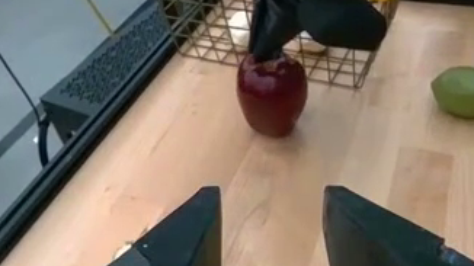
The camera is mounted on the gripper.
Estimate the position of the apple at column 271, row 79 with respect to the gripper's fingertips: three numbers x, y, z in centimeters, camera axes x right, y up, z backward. (2.7, 7.0, -32.9)
